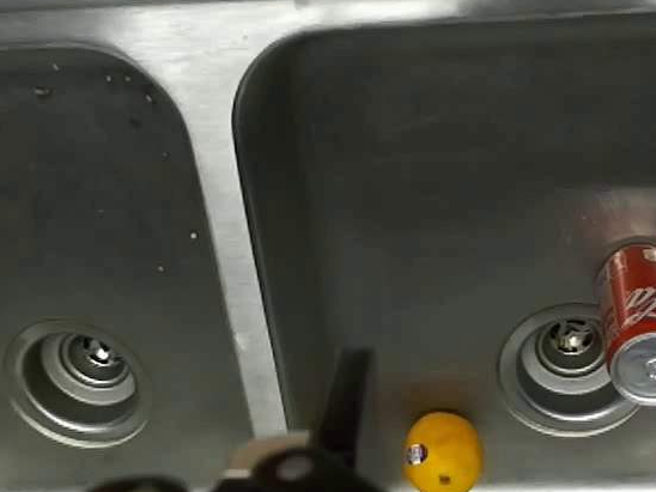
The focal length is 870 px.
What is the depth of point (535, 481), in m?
0.67
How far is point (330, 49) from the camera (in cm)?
51.9
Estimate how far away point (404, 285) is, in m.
0.61
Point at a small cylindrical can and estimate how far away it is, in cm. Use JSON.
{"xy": [655, 350], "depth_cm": 50.4}
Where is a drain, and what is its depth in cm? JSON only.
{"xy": [74, 374], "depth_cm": 69.2}
